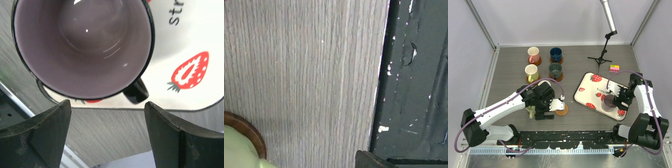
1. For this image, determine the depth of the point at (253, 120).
260 mm
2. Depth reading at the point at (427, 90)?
272 mm
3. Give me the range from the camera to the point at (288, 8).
228 mm
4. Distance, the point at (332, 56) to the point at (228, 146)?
108 mm
